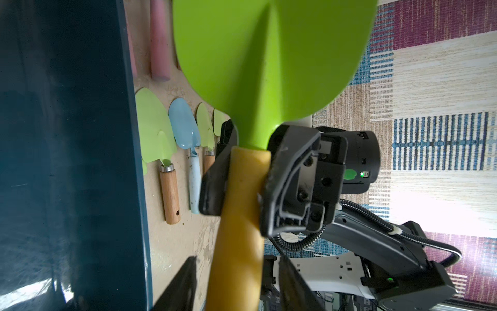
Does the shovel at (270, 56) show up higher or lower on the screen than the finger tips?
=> higher
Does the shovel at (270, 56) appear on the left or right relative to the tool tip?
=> right
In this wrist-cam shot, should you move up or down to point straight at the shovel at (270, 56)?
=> up
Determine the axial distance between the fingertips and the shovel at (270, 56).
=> 2 cm
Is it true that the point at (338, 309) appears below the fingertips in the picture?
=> yes
